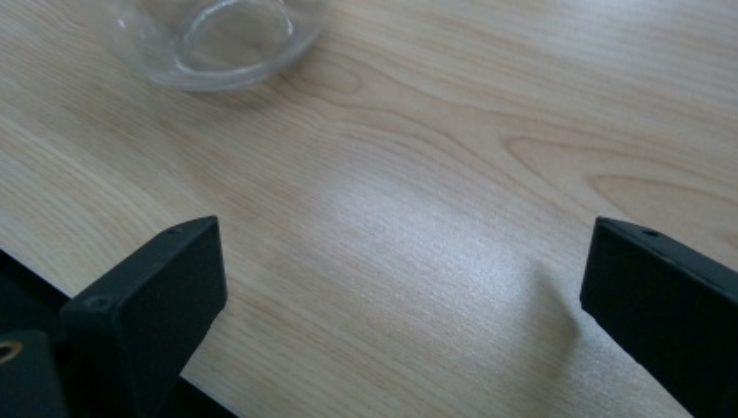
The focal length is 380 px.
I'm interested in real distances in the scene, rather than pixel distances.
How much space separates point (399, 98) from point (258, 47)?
0.193ft

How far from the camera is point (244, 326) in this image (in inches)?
4.03

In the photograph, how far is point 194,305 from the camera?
0.072 meters

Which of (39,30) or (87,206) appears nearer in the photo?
(87,206)

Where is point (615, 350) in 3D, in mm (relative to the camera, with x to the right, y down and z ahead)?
(64, 37, 97)

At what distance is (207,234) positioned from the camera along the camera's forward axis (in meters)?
0.077

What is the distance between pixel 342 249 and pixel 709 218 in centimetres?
10.9

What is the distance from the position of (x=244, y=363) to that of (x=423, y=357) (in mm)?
47

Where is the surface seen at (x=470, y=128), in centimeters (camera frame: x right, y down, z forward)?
(3.4, -2.7, 12.7)

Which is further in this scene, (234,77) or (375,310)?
(234,77)

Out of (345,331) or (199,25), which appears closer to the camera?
(345,331)

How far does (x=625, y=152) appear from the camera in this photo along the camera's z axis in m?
0.121

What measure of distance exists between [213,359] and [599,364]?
0.100 m

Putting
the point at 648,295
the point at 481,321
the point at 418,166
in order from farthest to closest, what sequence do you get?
the point at 418,166 → the point at 481,321 → the point at 648,295

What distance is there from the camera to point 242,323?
10.3cm

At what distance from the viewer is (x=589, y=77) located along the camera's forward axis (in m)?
0.134

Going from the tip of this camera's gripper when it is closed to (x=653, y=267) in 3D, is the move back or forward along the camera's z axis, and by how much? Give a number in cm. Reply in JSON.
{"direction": "back", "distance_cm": 4.4}

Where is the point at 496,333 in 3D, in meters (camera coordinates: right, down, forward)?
(0.034, 0.033, 0.099)

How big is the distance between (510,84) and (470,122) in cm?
2.3

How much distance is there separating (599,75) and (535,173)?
50 mm

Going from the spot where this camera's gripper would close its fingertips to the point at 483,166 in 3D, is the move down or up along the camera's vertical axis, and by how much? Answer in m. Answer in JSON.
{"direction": "up", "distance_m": 0.020}

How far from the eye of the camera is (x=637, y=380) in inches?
3.69

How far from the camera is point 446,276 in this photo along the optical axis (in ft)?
0.349

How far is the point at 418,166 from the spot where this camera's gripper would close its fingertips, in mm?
23

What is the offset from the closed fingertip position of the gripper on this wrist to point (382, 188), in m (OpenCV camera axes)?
(-0.005, -0.013, 0.006)

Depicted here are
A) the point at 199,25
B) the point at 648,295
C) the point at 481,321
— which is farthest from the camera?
the point at 199,25

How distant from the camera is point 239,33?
14.8 cm
